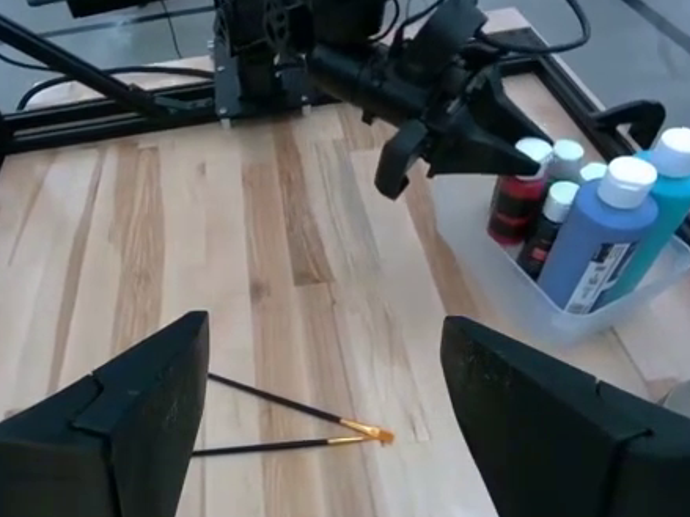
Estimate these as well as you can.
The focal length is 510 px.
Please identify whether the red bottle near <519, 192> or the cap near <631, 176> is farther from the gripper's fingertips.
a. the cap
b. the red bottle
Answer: b. the red bottle
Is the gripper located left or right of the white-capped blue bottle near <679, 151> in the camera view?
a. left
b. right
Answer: a. left
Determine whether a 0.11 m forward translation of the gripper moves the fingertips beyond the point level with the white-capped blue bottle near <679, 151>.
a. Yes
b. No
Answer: b. No
